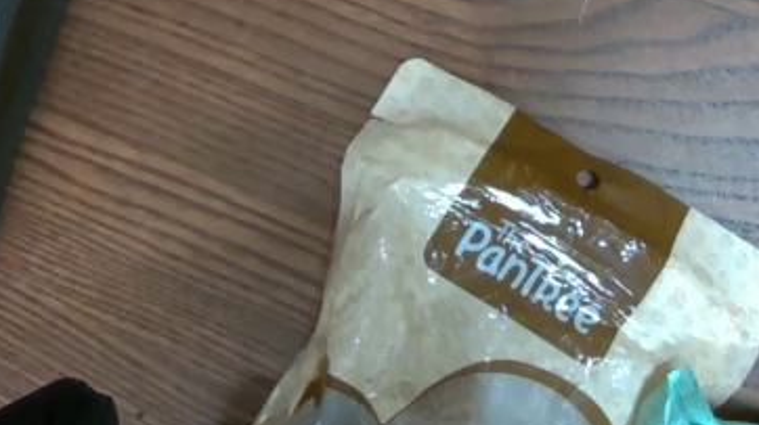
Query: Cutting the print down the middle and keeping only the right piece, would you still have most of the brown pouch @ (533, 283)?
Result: yes
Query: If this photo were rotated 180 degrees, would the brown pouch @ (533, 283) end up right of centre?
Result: no
